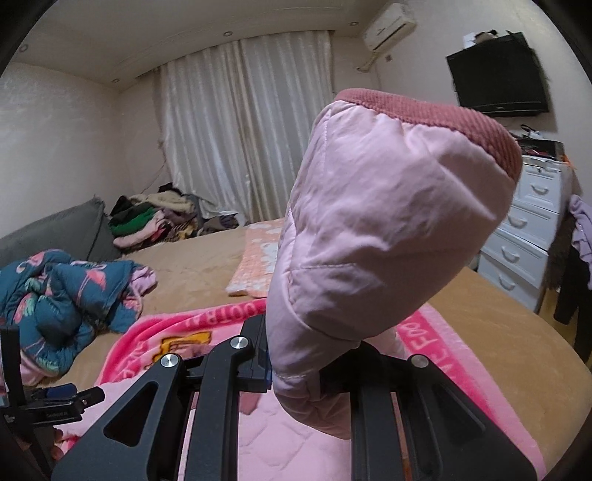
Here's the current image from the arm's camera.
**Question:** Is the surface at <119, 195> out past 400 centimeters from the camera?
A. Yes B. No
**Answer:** B. No

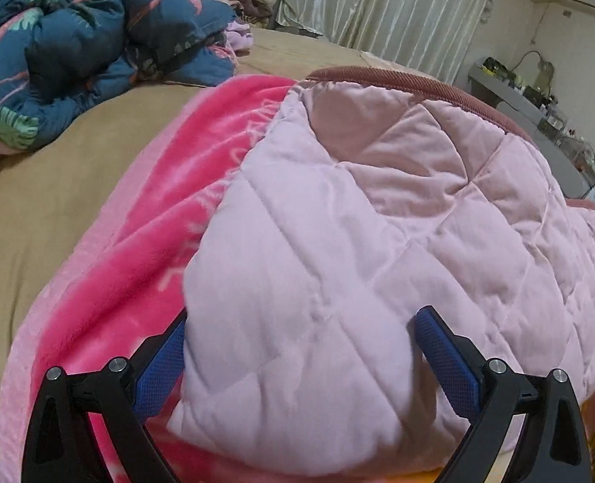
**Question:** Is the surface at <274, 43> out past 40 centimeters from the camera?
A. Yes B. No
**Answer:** A. Yes

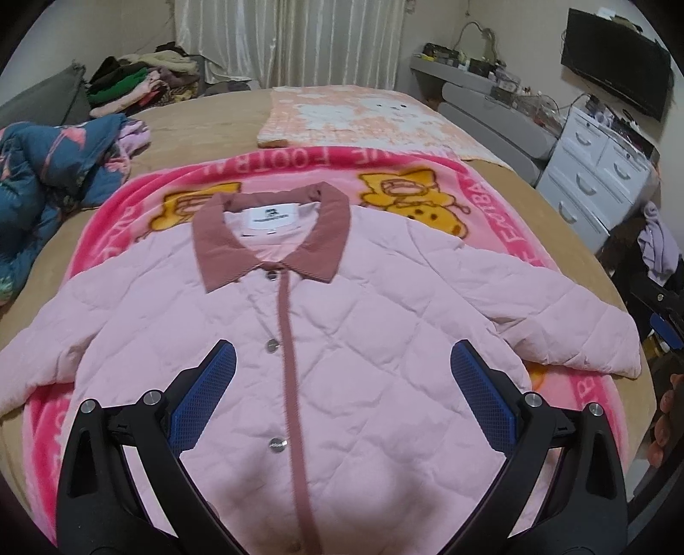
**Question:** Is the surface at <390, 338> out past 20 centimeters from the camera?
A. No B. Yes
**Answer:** B. Yes

